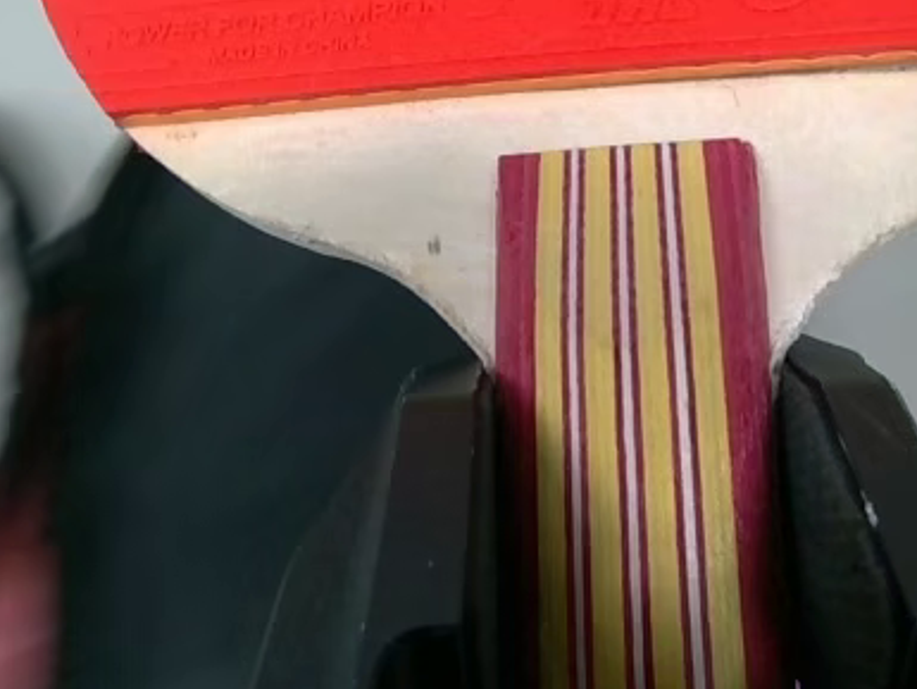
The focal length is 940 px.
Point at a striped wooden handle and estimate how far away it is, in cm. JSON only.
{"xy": [629, 420], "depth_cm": 8.0}
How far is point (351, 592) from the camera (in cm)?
6.3
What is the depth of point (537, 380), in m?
0.083
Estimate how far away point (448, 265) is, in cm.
9.5
